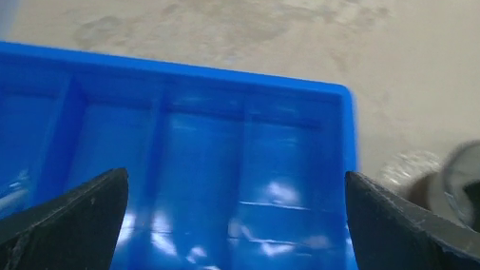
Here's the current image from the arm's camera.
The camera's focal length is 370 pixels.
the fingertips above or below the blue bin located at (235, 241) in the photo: above
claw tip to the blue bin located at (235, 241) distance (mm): 220
